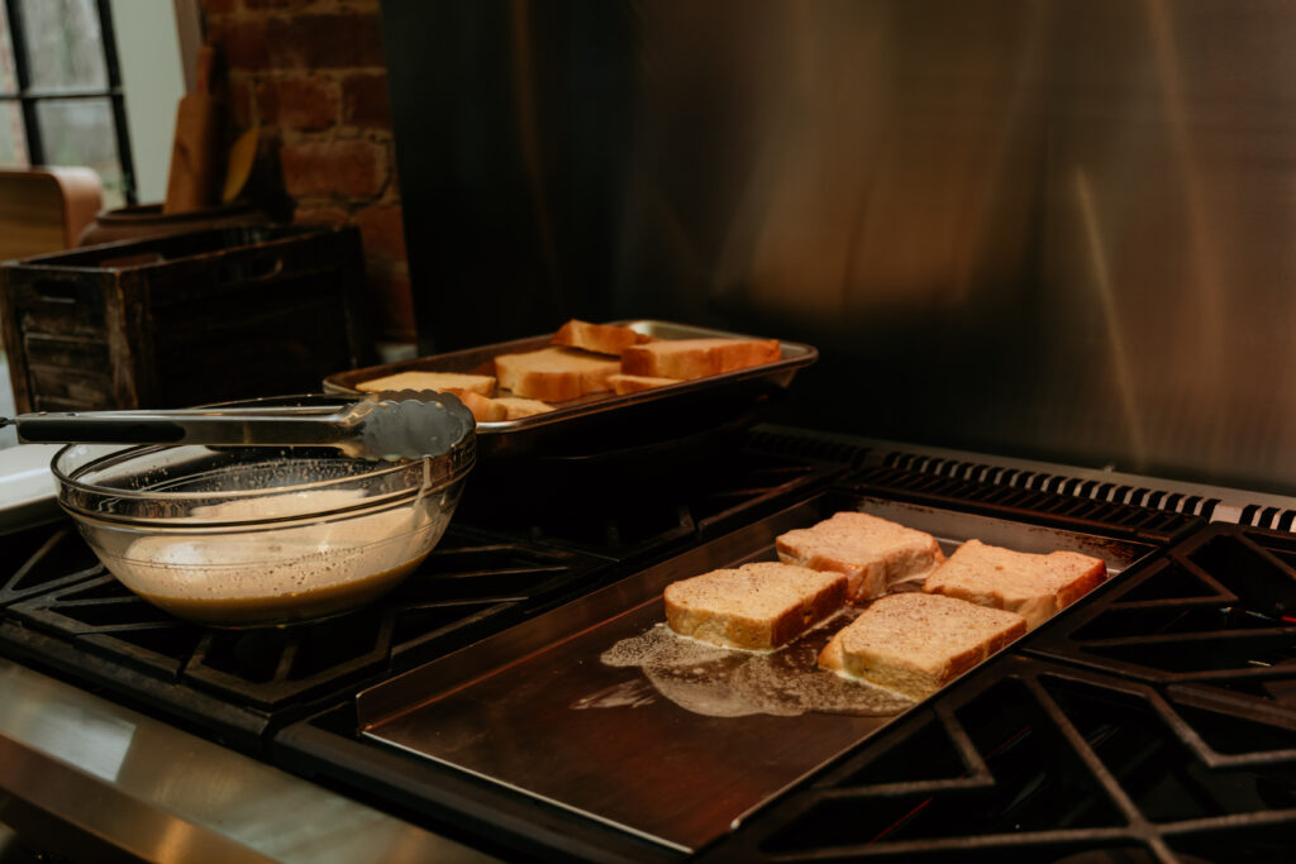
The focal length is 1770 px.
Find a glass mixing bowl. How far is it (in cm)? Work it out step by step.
Location: (260, 525)
Edge pixels: (65, 509), (446, 525)
Size in pixels = √((446 - 65)² + (525 - 509)²) = 381 px
Real size ≈ 23.9 cm
Distance = focal length · real size / size in pixels = 1770 · 23.9 / 381 = 111.0 cm
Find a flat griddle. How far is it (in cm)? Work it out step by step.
Location: (623, 717)
Edge pixels: (370, 738), (1147, 549)
Size in pixels = √((1147 - 370)² + (738 - 549)²) = 800 px
Real size ≈ 47.3 cm
Distance = focal length · real size / size in pixels = 1770 · 47.3 / 800 = 104.7 cm
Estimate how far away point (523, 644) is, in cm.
113.7
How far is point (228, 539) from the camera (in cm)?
111.0
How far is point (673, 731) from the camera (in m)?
1.036
